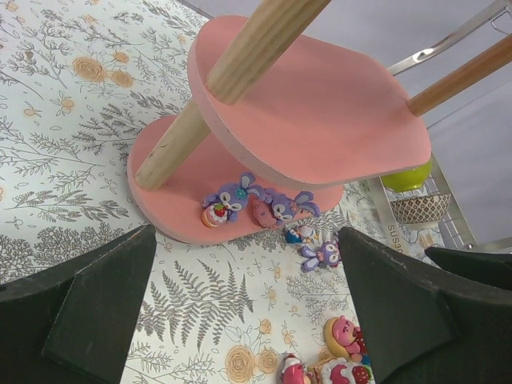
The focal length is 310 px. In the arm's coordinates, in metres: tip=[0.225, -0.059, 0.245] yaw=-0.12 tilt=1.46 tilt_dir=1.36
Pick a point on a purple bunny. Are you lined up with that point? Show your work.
Purple bunny: at (234, 194)
Spot straight below the gripper: (113, 310)
Offset right in the image ≈ 0.081 m
Offset up in the image ≈ 0.121 m
Image right, in the arm's axes = (cos(yaw), sin(yaw)) = (cos(-0.12), sin(-0.12)) = (0.993, -0.120)
Image up, in the arm's axes = (-sin(yaw), cos(yaw)) = (0.120, 0.993)
Move = offset right × image right + offset up × image up = 0.081 × (0.993, -0.120) + 0.121 × (0.120, 0.993) = (0.095, 0.110) m
New position = tip + move = (0.225, -0.059) + (0.095, 0.110) = (0.320, 0.051) m
Distance to move = √(0.095² + 0.110²) = 0.145 m
Lined up (within 0.02 m)? 0.145 ≥ 0.02, so no
